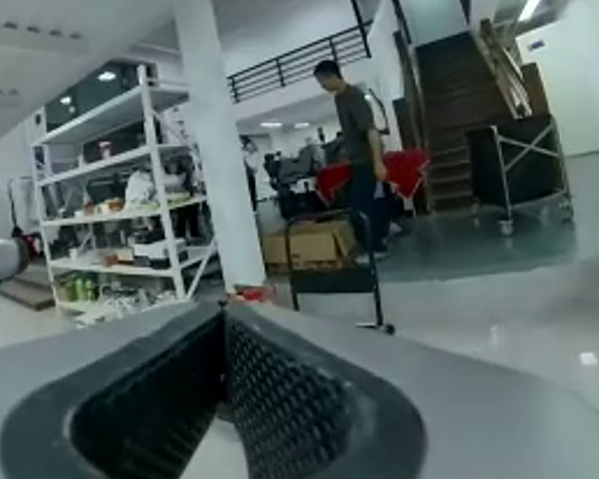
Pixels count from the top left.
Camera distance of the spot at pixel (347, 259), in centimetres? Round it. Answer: 281 cm
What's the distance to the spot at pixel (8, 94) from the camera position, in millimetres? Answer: 3559 mm
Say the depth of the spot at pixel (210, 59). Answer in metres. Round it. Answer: 2.34 m
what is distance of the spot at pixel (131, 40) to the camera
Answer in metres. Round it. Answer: 2.73 m
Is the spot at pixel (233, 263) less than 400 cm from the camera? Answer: yes
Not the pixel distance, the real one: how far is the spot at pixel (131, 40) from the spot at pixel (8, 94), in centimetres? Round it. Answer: 261 cm
